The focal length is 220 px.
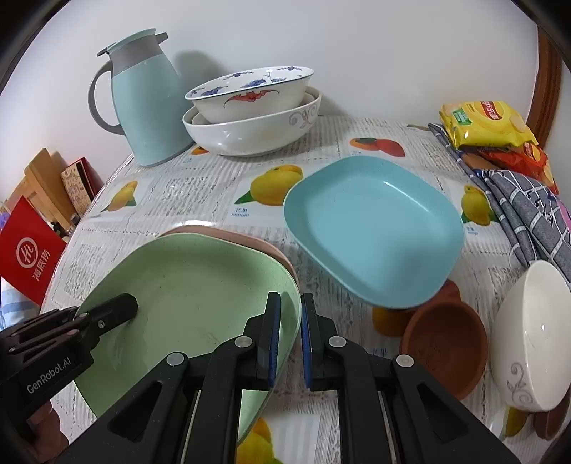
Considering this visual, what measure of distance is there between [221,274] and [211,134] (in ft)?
0.539

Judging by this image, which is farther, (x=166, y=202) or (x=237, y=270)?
(x=166, y=202)

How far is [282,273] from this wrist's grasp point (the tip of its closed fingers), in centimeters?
1.9

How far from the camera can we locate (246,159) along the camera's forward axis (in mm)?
274

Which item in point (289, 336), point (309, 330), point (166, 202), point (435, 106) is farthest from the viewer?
point (435, 106)

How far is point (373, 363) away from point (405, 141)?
34.1cm

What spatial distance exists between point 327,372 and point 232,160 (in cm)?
27.7

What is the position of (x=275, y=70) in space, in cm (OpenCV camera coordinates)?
(-2.5, -28.9, 28.2)

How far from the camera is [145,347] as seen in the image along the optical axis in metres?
0.120

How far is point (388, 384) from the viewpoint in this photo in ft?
0.200

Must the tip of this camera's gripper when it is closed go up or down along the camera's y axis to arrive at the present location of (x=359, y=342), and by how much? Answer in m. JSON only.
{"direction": "down", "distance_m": 0.031}

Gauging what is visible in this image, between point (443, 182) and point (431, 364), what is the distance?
21.1cm

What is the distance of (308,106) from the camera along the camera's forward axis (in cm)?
21.6

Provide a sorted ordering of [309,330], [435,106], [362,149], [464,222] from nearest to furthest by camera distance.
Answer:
[309,330] → [464,222] → [362,149] → [435,106]

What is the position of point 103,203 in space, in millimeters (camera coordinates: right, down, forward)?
(-305, -65, 259)

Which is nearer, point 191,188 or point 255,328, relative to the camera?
point 255,328

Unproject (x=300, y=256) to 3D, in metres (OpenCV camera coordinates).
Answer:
(0.009, 0.011, 0.177)

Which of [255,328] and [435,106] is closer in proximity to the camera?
[255,328]

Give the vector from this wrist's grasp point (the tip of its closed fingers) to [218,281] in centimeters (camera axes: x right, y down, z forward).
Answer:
(-5.3, -0.9, 2.3)

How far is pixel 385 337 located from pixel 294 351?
0.064 meters

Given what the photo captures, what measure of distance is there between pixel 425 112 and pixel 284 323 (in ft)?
1.518

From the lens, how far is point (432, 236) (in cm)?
16.8

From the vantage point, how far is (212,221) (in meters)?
0.203

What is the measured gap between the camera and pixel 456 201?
20.3 cm

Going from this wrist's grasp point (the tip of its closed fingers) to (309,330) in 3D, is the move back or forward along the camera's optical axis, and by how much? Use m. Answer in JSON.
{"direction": "back", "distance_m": 0.042}

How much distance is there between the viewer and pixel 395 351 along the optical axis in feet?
0.414

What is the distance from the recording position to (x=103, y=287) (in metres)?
0.118
